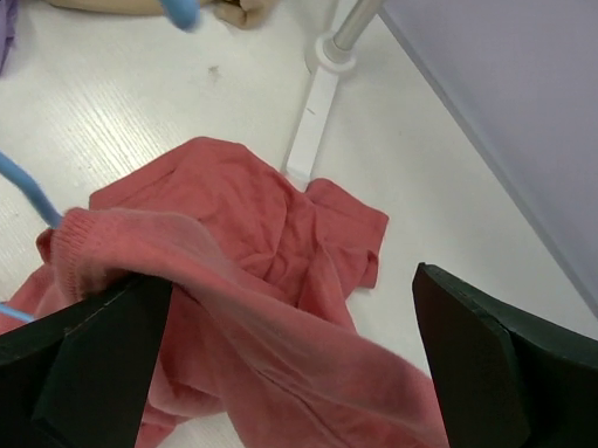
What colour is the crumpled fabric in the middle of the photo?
The crumpled fabric is a pinkish red.
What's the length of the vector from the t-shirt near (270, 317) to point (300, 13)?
52.2 cm
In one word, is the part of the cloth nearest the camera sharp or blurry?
Blurry
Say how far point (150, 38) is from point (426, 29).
36.5 cm
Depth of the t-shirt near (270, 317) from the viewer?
13.4 cm
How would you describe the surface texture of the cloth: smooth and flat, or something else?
Creased and wrinkled
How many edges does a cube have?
Twelve edges
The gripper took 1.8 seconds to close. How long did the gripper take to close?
1.8 seconds
